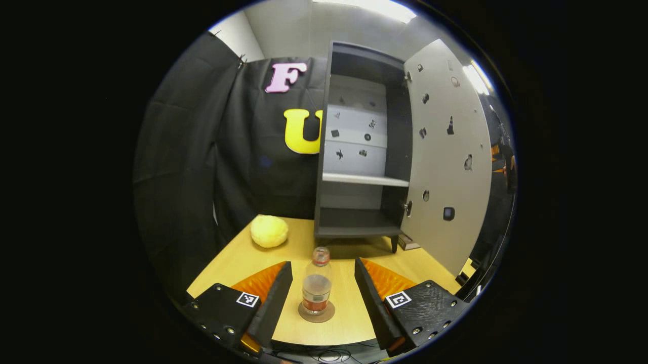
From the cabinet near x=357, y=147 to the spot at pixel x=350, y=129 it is 0.11 metres.
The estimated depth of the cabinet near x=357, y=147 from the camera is 0.78 metres.
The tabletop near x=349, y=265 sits 0.51 metres from the camera.
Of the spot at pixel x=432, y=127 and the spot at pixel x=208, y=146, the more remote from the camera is the spot at pixel x=208, y=146.
